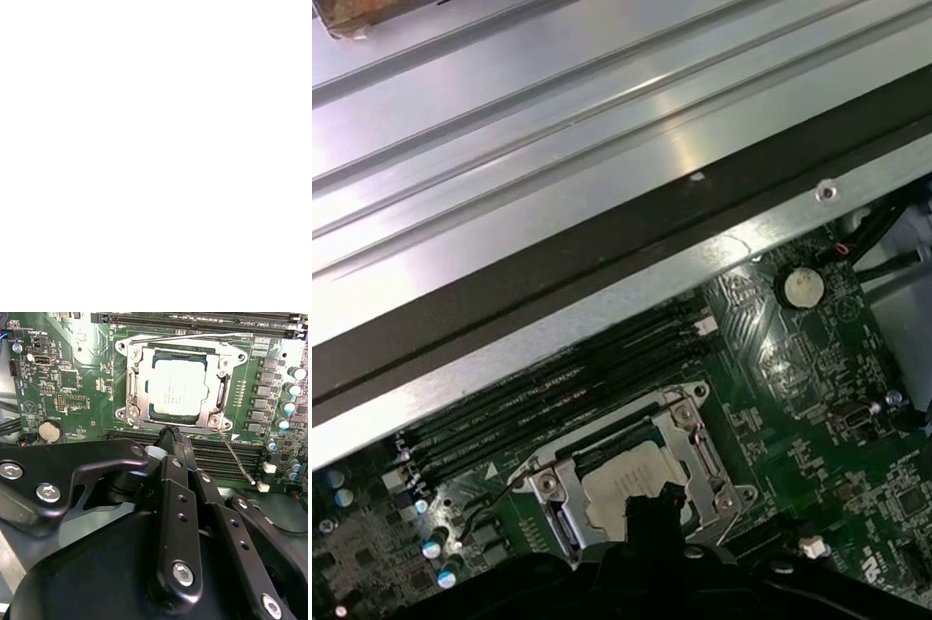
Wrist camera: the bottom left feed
Input: what depth is the motherboard socket at (132,392) at
(Unit: cm) Tell me briefly.
Output: Looks like 22.0 cm.
Input: Which is further into the scene, the cpu at (179,389) or the surface at (301,606)? Answer in a sentence.
Output: That's the cpu at (179,389).
Input: How far does the cpu at (179,389) sit from the motherboard socket at (132,392) in cm? Answer in a sentence.
Output: I'd say 4.0 cm.
Input: How far off is the surface at (275,322) from whoever took this picture in cm? Tell me briefly.
Output: Close to 18.9 cm.
Input: Seen from the camera, which is farther off, the surface at (102,415) or the surface at (23,559)? Tell me briefly.
Output: The surface at (102,415), I'd say.
Input: Answer this for the image: the surface at (262,581) closer to the camera than the surface at (288,463)?
Output: yes
Input: From where this photo was taken, how far away is the surface at (161,400) in cm? Tell me briefly.
Output: Around 21.8 cm.
Input: Estimate the true distance between the surface at (23,559) and the surface at (275,322). (Unit: cm) Answer in a sentence.
Output: My estimate is 21.5 cm.
